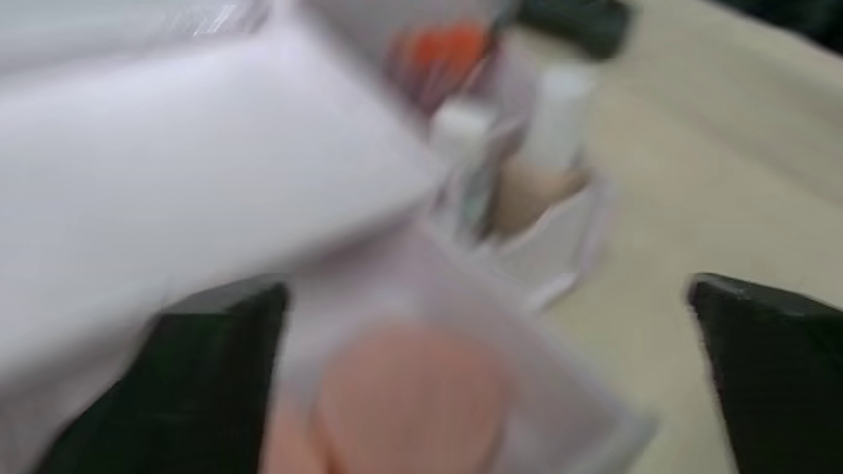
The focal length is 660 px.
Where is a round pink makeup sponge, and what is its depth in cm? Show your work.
Position in the image: (413, 404)
Opposite edges: (318, 397), (499, 433)
Apparent size = sqrt((499 - 318)^2 + (433 - 397)^2) = 185 px
True size: about 5.3 cm
Distance = focal length * true size / apparent size = 660 * 5.3 / 185 = 18.9 cm
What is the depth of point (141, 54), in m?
0.262
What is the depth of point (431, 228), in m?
0.232
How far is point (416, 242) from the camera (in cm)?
23.5
